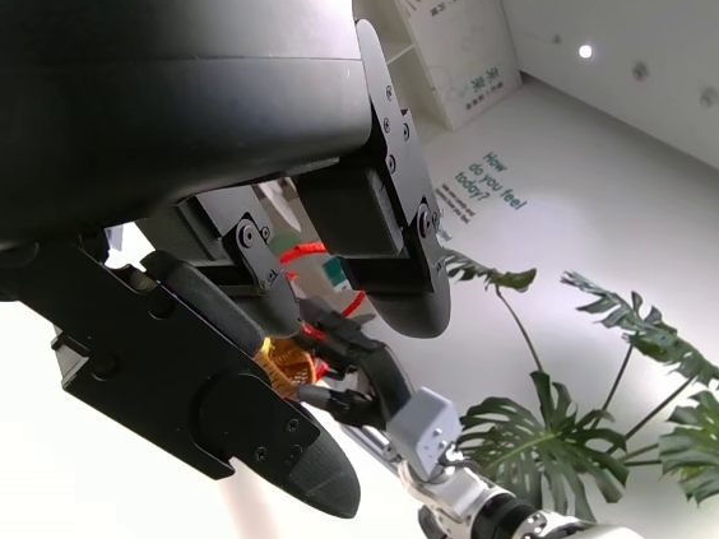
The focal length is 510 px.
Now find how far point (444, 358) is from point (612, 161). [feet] about 5.3 ft
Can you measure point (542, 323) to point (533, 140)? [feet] about 4.9 ft
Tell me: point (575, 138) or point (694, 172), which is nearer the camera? point (694, 172)
